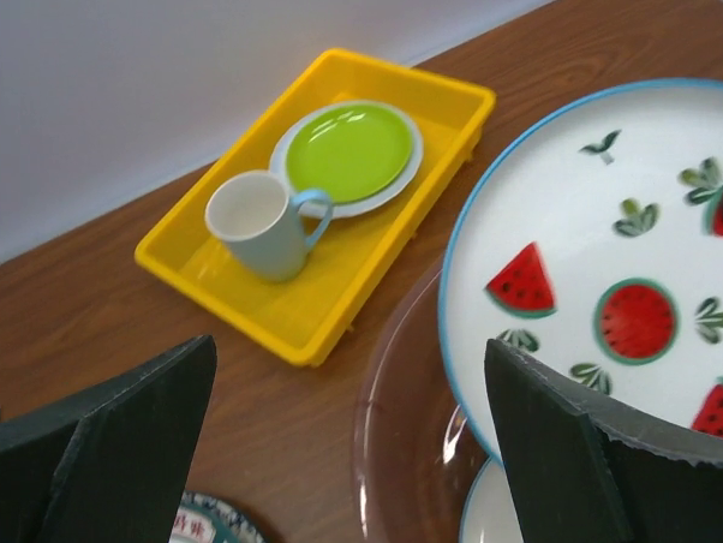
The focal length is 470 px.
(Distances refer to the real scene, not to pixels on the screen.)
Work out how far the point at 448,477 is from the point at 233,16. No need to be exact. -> 22 inches.
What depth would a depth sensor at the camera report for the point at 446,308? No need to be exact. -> 9 inches.
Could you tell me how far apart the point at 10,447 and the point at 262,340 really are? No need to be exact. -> 14 inches.
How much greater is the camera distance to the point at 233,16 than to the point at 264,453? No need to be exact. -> 5 inches.
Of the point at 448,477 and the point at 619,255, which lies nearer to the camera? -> The point at 619,255.
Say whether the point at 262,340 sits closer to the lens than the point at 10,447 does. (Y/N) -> N.
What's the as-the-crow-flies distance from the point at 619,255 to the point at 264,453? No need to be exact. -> 14 inches.
